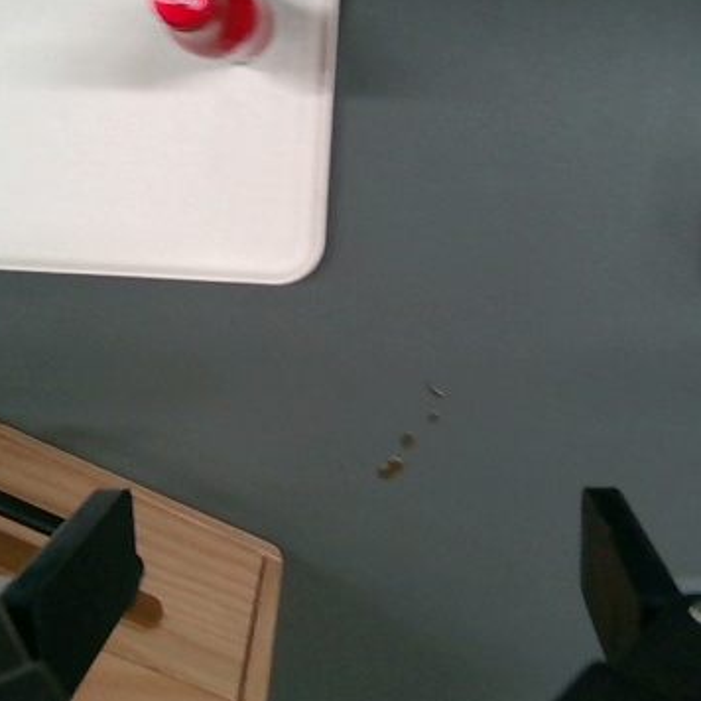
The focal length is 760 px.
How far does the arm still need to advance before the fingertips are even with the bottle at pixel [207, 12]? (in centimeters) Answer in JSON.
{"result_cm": 21.1}
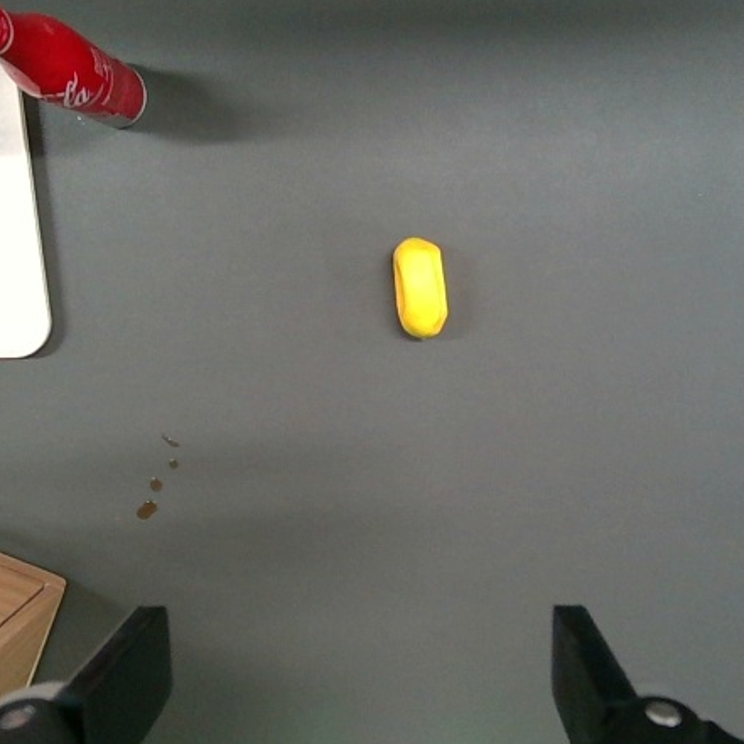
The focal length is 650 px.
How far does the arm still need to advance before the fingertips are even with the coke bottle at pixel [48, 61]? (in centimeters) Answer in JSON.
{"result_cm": 28.7}
